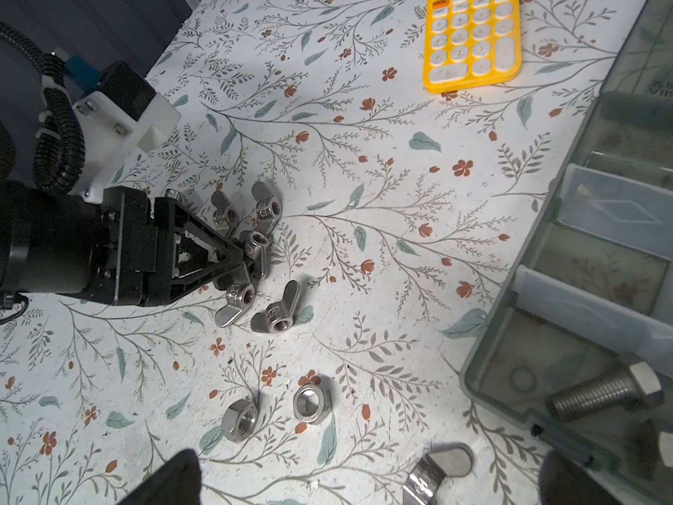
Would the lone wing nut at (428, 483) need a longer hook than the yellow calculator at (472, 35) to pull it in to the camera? no
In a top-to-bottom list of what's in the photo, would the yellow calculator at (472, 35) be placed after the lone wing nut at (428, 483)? no
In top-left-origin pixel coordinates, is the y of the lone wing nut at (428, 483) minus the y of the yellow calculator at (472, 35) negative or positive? positive
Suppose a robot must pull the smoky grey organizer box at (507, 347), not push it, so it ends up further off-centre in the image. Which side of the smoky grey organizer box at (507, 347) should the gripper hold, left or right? right
